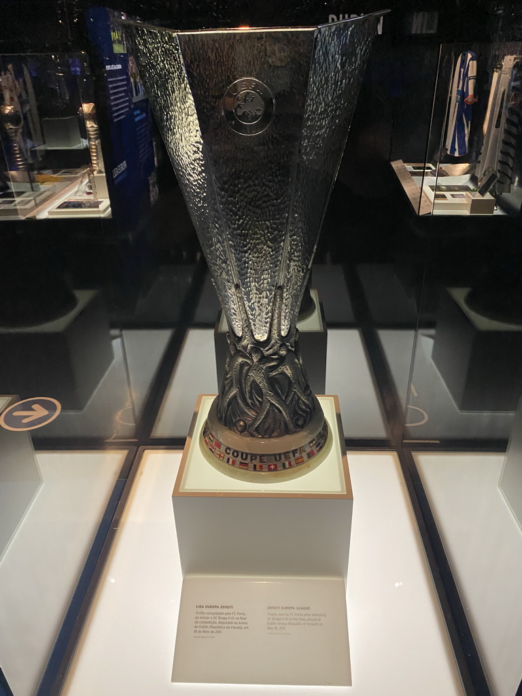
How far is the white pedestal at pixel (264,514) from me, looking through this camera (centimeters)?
113.4 centimeters.
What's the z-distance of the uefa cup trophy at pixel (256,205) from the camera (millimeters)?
930 millimeters.
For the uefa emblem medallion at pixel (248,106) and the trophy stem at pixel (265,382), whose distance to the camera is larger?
The trophy stem.
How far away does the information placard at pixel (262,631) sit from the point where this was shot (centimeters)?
113.8 centimeters.
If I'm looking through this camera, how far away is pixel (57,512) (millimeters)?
1360 millimeters.
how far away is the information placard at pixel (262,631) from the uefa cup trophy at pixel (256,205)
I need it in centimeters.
68.2 centimeters.
